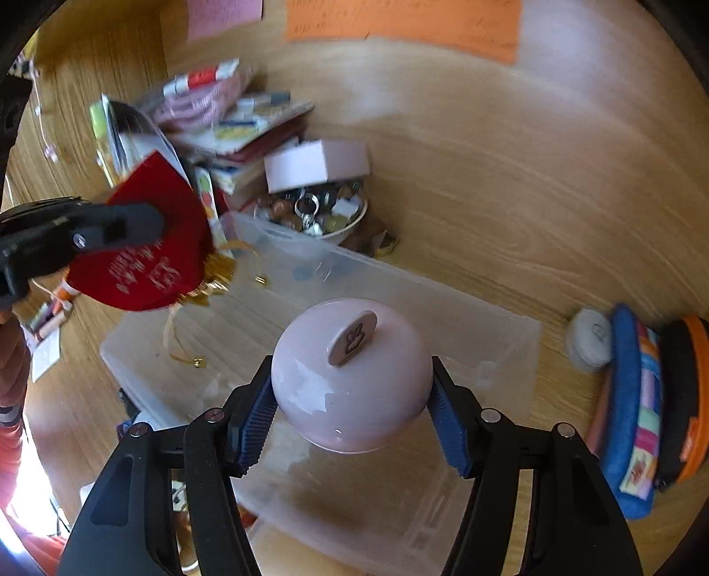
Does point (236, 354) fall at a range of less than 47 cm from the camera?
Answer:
Yes.
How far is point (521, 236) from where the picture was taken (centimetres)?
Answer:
Around 21 cm.
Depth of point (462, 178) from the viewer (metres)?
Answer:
Around 0.21 m.
